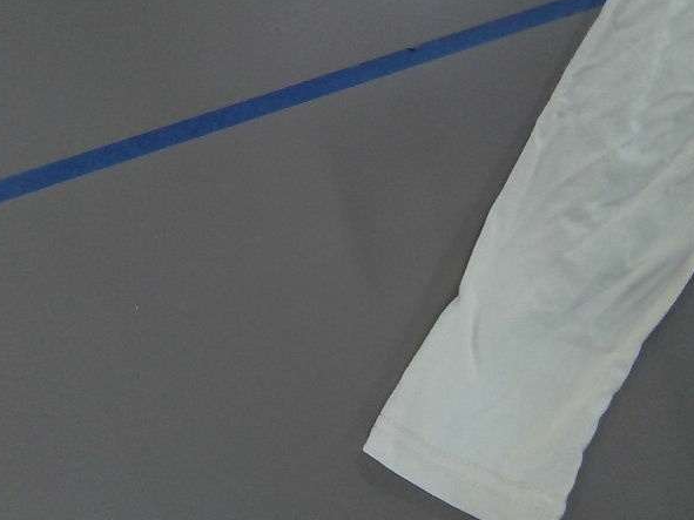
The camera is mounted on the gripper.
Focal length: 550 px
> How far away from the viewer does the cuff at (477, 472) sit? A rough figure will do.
22cm
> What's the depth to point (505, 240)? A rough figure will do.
23cm
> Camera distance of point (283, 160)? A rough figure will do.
22cm
